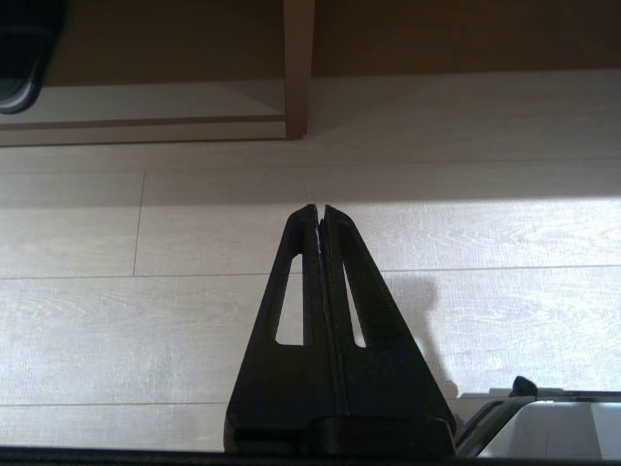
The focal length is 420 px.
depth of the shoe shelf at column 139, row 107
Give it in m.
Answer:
0.695 m
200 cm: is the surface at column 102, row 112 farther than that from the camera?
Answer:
No
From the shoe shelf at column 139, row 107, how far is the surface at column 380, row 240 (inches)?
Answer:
18.3 in
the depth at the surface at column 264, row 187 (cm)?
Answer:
73.5 cm
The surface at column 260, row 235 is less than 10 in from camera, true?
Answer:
No
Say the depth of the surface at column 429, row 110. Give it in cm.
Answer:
79.7 cm
